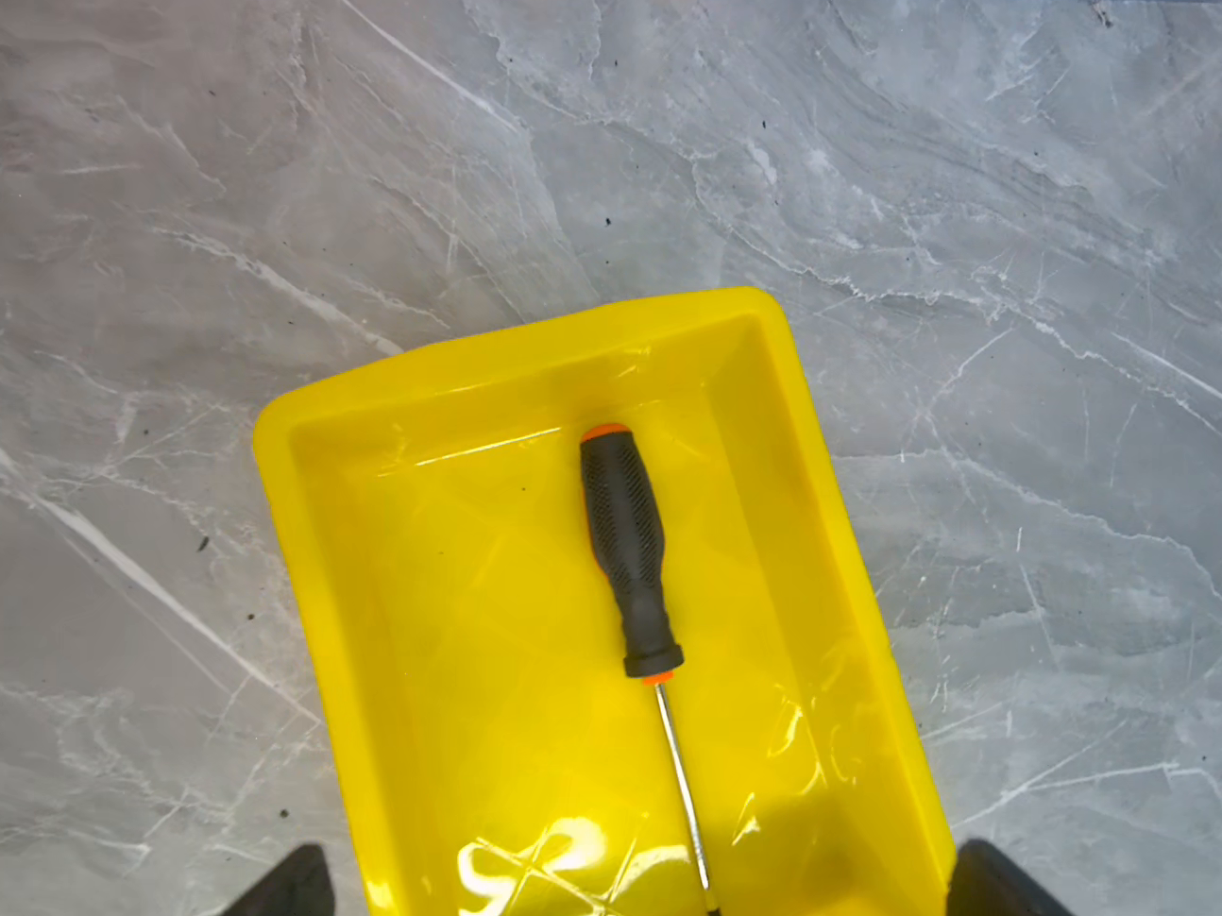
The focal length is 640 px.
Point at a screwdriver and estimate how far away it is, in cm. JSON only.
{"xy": [623, 549], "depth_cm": 25.1}
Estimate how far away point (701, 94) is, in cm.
32.7
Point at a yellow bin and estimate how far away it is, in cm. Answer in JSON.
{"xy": [297, 520], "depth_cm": 19.0}
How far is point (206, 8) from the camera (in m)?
0.287
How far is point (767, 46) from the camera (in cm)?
33.9
